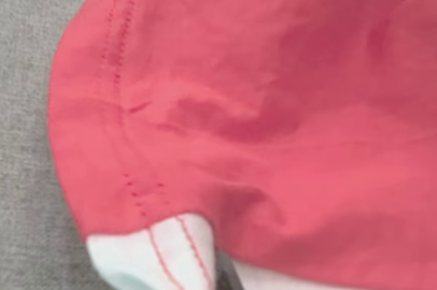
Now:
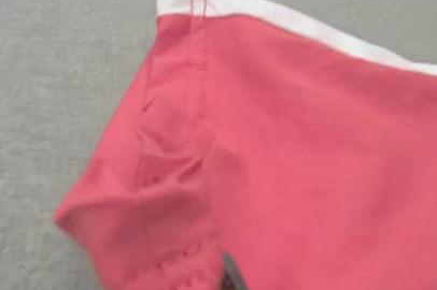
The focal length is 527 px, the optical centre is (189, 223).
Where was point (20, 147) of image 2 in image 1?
out of view
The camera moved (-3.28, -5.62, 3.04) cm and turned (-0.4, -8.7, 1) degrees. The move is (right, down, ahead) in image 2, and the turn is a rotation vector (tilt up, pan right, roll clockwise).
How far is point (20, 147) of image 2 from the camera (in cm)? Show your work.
Match in image 1: out of view, so can't triangulate
Depth by eye ~ 14.5 cm
